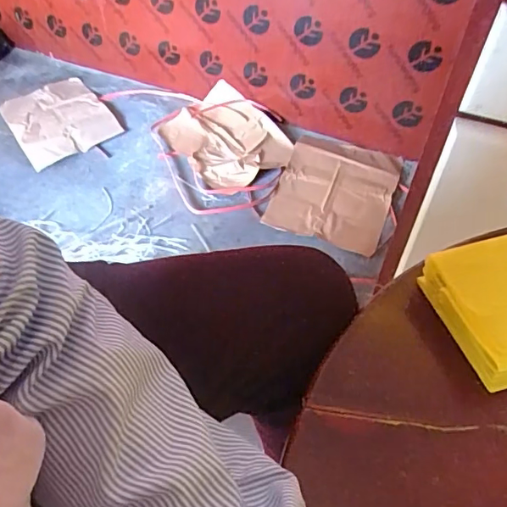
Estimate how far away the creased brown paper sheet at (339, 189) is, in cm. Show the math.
Edges: (280, 175), (390, 210)
True size ~ 28.4 cm
Size in the image = sqrt((390 - 280)**2 + (210 - 175)**2) = 115 px
Focal length ~ 510 px
Depth = focal length * true size / size in the image = 510 * 28.4 / 115 = 125.9 cm
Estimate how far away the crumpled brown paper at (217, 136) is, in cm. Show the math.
Edges: (216, 82), (285, 167)
True size ~ 29.6 cm
Size in the image = sqrt((285 - 216)**2 + (167 - 82)**2) = 109 px
Depth = focal length * true size / size in the image = 510 * 29.6 / 109 = 138.5 cm
